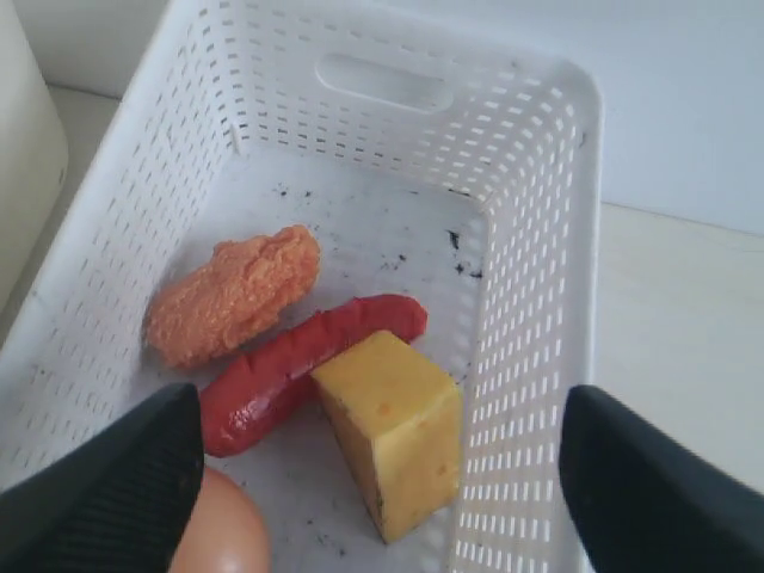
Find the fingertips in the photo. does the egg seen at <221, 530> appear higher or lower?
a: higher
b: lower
b: lower
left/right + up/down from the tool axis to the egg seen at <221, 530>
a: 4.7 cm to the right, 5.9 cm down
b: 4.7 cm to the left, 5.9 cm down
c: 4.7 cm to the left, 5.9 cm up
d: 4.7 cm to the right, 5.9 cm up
b: 4.7 cm to the left, 5.9 cm down
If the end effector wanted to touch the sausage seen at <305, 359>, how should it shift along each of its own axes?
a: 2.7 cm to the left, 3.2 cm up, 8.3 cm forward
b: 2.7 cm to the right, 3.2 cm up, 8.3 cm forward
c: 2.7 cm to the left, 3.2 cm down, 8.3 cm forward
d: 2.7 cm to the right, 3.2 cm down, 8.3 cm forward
c: 2.7 cm to the left, 3.2 cm down, 8.3 cm forward
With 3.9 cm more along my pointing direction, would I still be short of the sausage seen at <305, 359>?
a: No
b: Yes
b: Yes
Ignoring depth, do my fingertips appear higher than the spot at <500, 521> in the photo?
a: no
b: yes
b: yes
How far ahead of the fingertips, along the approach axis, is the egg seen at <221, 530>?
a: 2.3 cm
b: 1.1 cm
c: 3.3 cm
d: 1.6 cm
c: 3.3 cm
